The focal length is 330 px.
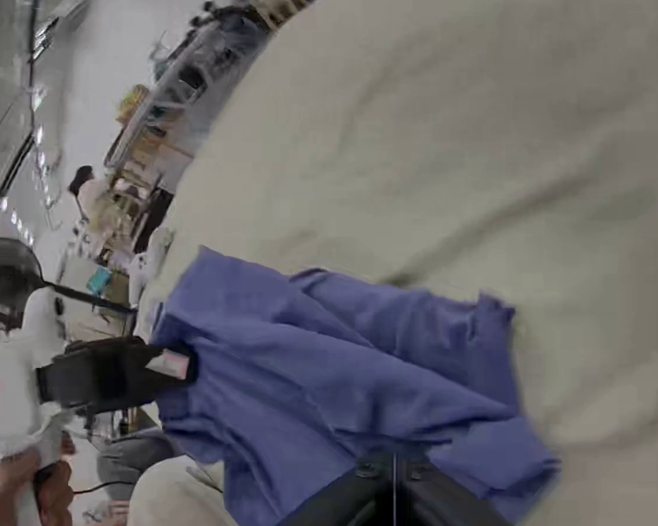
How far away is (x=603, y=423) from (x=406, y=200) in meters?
0.220

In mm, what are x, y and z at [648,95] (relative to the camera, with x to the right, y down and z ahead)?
(224, -141, 150)

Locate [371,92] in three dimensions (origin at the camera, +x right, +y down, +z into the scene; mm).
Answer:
(47, -225, 406)

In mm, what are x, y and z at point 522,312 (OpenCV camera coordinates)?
(110, 26, 168)

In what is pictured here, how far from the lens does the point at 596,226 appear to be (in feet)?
0.508

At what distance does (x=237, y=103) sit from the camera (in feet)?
3.244

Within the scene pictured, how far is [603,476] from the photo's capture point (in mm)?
98

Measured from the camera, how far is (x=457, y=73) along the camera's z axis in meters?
0.305

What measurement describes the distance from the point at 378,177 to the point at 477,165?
0.102 m

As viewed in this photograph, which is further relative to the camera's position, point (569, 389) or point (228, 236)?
point (228, 236)

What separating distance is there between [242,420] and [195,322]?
0.085 m

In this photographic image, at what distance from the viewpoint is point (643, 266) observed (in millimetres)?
126

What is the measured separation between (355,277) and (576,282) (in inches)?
6.75

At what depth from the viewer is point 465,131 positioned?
262 mm

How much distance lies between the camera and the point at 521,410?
142mm

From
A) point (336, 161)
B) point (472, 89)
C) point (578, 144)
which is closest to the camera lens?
point (578, 144)

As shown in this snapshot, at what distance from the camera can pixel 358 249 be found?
11.50 inches

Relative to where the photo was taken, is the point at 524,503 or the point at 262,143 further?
the point at 262,143

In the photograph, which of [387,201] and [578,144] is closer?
[578,144]

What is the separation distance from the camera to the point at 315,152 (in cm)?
43.3

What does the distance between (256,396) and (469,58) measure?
1.263ft

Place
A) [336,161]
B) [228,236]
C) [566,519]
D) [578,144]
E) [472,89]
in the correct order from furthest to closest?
[228,236], [336,161], [472,89], [578,144], [566,519]

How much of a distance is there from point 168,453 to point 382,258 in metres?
0.994
